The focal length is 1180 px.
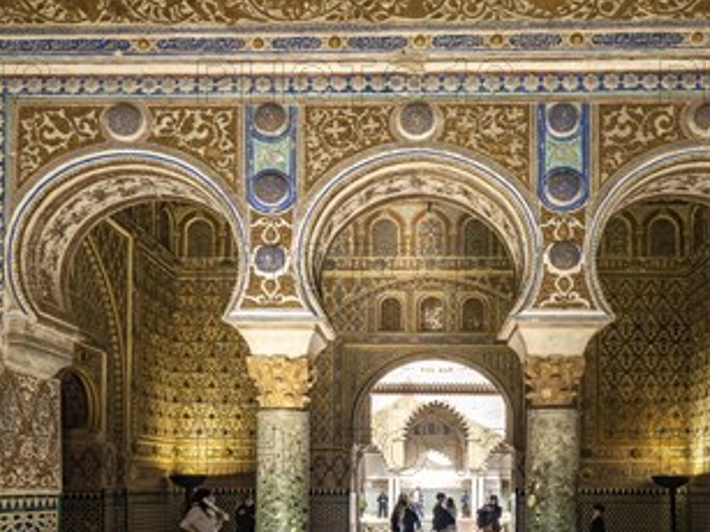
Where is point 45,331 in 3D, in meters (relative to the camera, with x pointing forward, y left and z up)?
(6.55, 1.69, -0.36)

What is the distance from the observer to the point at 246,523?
15080mm

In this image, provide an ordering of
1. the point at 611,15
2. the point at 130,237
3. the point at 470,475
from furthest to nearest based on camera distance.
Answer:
1. the point at 470,475
2. the point at 130,237
3. the point at 611,15

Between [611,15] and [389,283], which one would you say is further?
[389,283]

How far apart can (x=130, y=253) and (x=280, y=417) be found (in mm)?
9475

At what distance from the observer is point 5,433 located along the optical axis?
249 inches

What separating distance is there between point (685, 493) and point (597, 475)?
1309 millimetres

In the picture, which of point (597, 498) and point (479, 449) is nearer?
point (597, 498)

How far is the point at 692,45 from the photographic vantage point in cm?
606

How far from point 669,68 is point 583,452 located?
1129 centimetres

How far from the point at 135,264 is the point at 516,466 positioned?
6.09 metres

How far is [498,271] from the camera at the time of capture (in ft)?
56.3

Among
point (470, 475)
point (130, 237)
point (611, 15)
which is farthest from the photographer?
point (470, 475)

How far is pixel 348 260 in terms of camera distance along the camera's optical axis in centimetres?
1735

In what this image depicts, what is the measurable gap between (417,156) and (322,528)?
11.7 m

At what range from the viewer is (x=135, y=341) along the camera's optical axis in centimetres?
1549

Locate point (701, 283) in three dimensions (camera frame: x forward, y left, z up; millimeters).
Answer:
(16291, -4839, -238)

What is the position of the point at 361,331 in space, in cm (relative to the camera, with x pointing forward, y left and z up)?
(1732, -10, -97)

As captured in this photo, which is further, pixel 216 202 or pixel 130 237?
pixel 130 237

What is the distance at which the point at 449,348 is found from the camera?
1719 centimetres

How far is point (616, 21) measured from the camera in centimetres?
610

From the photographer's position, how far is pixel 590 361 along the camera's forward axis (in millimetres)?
16721

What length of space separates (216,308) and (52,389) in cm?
1053
